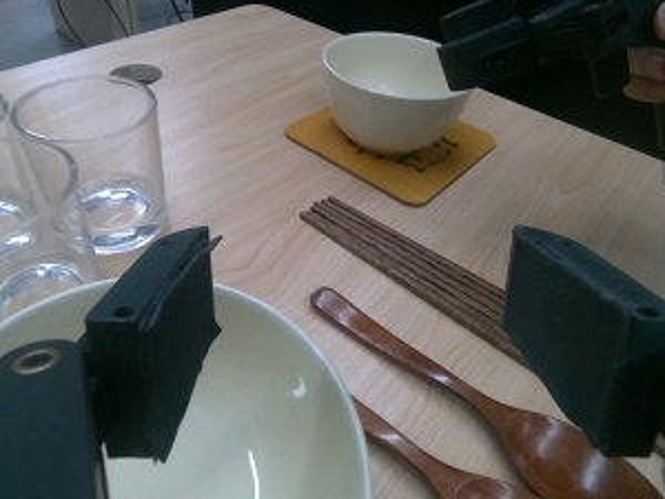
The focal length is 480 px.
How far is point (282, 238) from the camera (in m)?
0.316
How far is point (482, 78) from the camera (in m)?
0.229
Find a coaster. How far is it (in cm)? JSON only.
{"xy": [413, 176], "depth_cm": 37.3}
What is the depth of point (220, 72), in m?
0.487
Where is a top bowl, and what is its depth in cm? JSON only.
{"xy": [397, 107], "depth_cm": 33.2}
